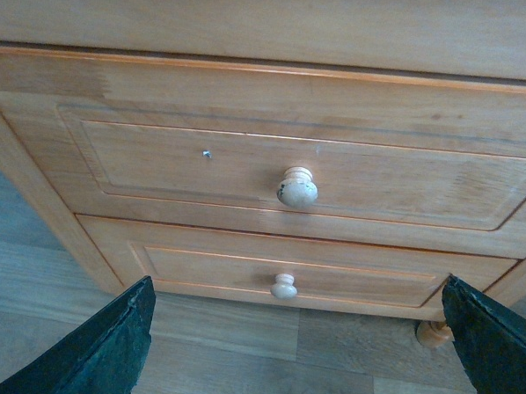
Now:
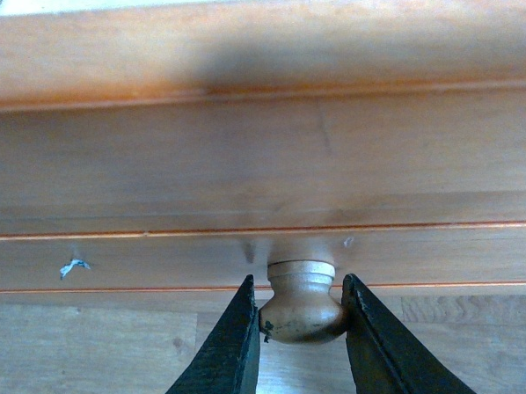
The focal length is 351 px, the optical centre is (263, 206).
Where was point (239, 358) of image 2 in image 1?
on the gripper
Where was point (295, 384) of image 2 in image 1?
out of view
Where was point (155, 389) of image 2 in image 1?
out of view
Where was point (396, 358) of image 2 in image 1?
on the gripper
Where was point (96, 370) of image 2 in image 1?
out of view
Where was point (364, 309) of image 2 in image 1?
on the gripper
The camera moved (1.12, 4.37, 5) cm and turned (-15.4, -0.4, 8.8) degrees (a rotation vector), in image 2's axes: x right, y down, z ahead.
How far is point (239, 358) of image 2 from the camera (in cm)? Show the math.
Match in image 1: it moves with the camera, so can't triangulate
Depth ≈ 6.9 cm
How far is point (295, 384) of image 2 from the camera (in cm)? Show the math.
Match in image 1: out of view, so can't triangulate
Depth ≈ 37.7 cm
